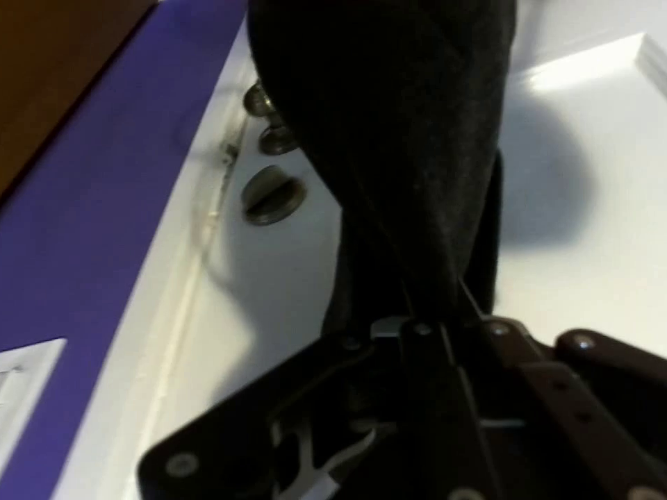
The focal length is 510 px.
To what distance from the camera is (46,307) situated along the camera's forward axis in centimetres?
48.8

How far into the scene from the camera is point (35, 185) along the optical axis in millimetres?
711

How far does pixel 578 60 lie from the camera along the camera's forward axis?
1.528 ft

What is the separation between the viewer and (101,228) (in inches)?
22.05

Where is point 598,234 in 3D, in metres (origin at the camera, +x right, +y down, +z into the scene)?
(0.178, -0.011, 0.341)

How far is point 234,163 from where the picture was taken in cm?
55.0

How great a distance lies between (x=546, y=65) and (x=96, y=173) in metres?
0.547

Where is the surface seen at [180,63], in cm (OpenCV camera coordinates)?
(-25.8, -31.5, 86.5)

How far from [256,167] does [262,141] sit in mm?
37

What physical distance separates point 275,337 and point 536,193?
0.223m

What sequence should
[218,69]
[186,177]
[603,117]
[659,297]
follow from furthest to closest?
[218,69] > [186,177] > [603,117] > [659,297]

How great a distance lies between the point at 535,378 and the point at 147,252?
45.6cm

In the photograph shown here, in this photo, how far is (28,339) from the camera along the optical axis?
46.3 cm

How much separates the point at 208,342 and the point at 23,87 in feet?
2.007

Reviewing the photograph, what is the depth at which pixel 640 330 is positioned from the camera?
28.8 centimetres

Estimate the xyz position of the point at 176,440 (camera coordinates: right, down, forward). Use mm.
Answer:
(-28, 34, 91)

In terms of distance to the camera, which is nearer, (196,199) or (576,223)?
(576,223)

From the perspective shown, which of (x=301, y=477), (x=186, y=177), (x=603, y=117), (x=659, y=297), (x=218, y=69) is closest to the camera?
(x=301, y=477)

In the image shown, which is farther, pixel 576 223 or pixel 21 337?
pixel 21 337

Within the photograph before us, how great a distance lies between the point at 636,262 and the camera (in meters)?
0.317

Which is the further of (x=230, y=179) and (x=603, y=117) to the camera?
(x=230, y=179)

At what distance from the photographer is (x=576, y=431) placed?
84mm

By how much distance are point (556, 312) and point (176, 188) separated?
37.0 cm
